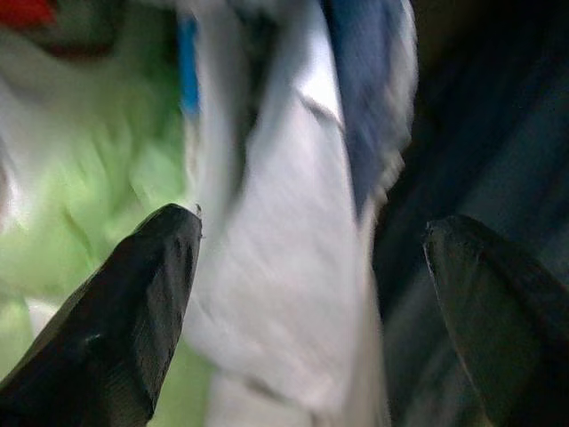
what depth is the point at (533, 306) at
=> 6.2 cm
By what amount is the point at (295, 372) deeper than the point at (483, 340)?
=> 10.0 cm
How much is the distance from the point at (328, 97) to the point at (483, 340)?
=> 9.2 cm
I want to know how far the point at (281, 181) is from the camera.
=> 14.6 cm
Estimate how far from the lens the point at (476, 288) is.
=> 7.7 cm
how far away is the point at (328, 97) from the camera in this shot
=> 13.1 cm
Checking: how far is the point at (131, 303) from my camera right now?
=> 6.1 cm
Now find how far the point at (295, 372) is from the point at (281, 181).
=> 9.6 cm
